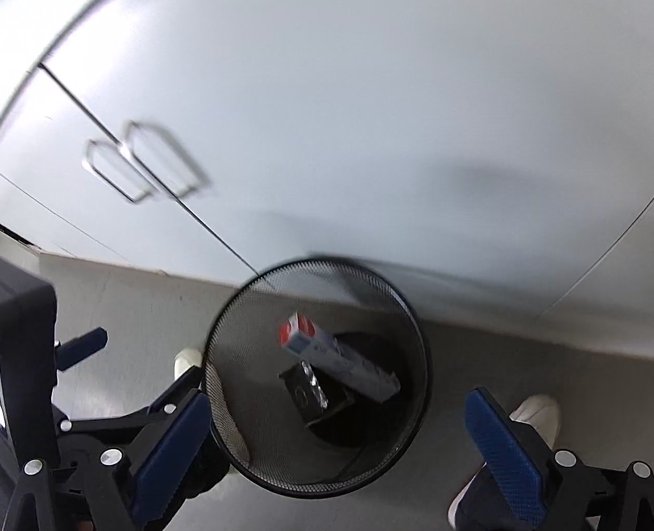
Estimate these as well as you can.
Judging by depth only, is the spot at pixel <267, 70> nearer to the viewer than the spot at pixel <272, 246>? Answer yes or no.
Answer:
Yes.
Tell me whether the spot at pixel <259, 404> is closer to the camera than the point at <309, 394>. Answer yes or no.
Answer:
No.
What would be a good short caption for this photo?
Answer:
Mesh bin below white cabinets
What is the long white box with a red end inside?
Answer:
The black mesh bin
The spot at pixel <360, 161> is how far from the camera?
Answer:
0.202 metres.
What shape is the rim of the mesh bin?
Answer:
The rim of the mesh bin is round.
